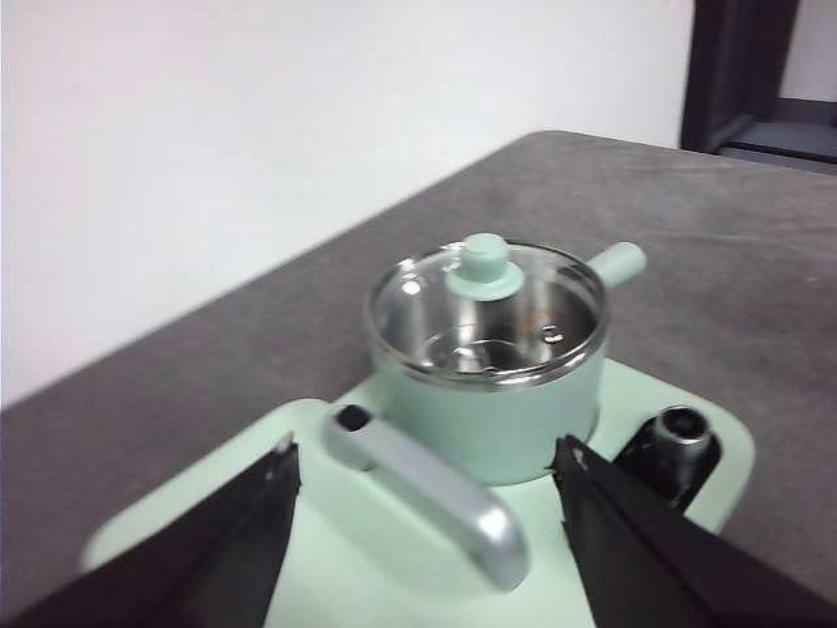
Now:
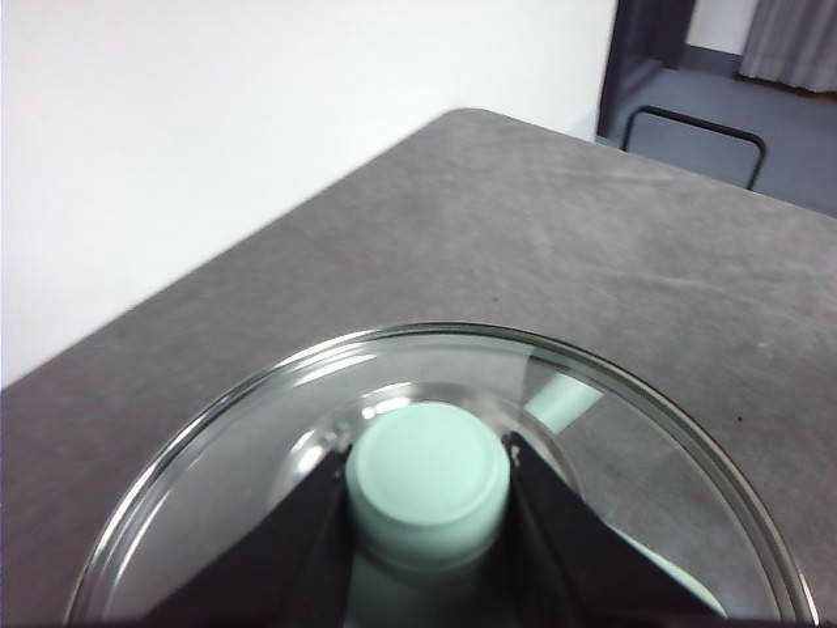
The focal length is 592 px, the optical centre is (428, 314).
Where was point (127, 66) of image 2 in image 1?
[274, 79]
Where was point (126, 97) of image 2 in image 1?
[273, 103]
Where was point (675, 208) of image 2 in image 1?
[733, 187]
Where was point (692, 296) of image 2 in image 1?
[745, 247]
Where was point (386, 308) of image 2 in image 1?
hidden
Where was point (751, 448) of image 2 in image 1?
[792, 349]
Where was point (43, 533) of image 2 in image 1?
[204, 401]
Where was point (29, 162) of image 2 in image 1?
[206, 146]
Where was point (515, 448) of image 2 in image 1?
on the gripper
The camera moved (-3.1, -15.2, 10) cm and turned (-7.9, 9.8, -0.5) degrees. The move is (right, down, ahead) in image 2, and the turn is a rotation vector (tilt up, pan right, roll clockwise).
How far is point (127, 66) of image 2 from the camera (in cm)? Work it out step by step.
Match in image 1: (274, 79)
Lens distortion: small
Corrected for the turn = (274, 79) rotated by (7.9, -9.8, 0.5) degrees = (147, -43)
Parallax in y = -43 - 66 = -109 px
Pixels from centre = -43 - 314 = -357 px
Depth = (focal length · move down - pixels from centre · move ahead) / parallax = (592 · (-15.2) - (-357) · 10) / (-109) = (-8998.4 - (-3570)) / (-109) = -5428.4 / (-109) = 49.8 cm
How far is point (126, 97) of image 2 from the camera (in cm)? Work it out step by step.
Match in image 1: (273, 103)
Lens distortion: small
Corrected for the turn = (273, 103) rotated by (7.9, -9.8, 0.5) degrees = (147, -14)
Parallax in y = -14 - 97 = -111 px
Pixels from centre = -14 - 314 = -328 px
Depth = (focal length · move down - pixels from centre · move ahead) / parallax = (592 · (-15.2) - (-328) · 10) / (-111) = (-8998.4 - (-3280)) / (-111) = -5718.4 / (-111) = 51.5 cm
